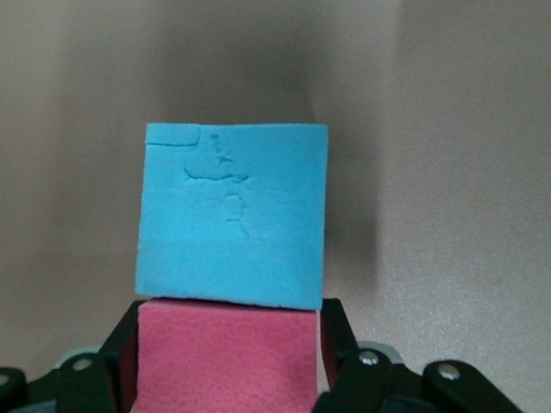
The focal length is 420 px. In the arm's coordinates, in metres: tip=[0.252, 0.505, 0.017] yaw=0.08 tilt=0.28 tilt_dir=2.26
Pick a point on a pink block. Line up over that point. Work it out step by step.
Pink block: at (215, 360)
Going straight down, the gripper lands at: (237, 314)
Gap right in the picture ≈ 0.002 m
Gap up in the picture ≈ -0.005 m
Picture right, in the arm's axes = (cos(yaw), sin(yaw)) = (cos(0.08), sin(0.08)) = (0.997, 0.080)
Picture up, in the arm's axes = (-sin(yaw), cos(yaw)) = (-0.080, 0.997)
Move = gap right × picture right + gap up × picture up = 0.002 × (0.997, 0.080) + (-0.005) × (-0.080, 0.997) = (0.002, -0.005) m
New position = tip + move = (0.252, 0.505) + (0.002, -0.005) = (0.254, 0.500) m
Distance to move = √(0.002² + (-0.005)²) = 0.005 m
Lined up before the move (within 0.02 m)? 0.005 < 0.02, so yes
